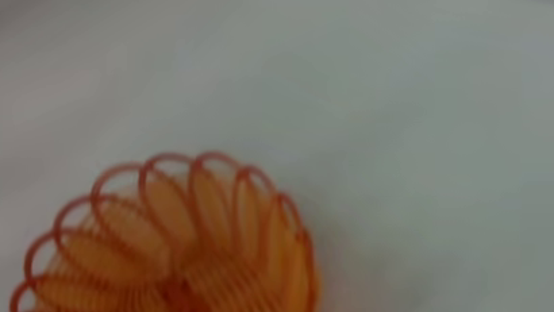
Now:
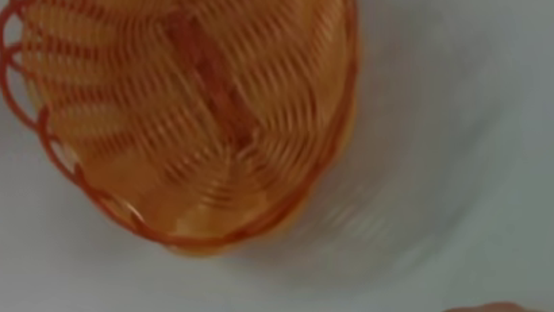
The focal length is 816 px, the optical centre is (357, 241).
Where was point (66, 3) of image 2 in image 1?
[76, 279]
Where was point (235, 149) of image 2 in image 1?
out of view
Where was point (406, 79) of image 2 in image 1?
[368, 310]
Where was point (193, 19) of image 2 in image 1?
[184, 282]
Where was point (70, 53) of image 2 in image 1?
out of view
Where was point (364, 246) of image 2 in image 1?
out of view
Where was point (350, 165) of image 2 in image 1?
out of view
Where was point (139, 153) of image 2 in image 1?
out of view
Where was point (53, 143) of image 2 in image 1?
out of view
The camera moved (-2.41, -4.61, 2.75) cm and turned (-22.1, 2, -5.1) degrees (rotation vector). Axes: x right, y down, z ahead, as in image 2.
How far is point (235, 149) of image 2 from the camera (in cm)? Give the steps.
Same point in image 1: out of view, so can't triangulate
Estimated depth ≈ 32.0 cm
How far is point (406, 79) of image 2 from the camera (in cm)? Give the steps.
Same point in image 1: (368, 310)
Lens distortion: small
With the camera's turn undone = (368, 310) rotated by (22.1, -2, 5.1) degrees = (347, -13)
Parallax in y = -13 - 79 = -92 px
Pixels from centre = -13 - 241 = -254 px
Depth = (focal length × move down - pixels from centre × move ahead) / parallax = (816 × (-4.61) - (-254) × 2.75) / (-92) = (-3761.76 - (-698.5)) / (-92) = -3063.26 / (-92) = 33.3 cm
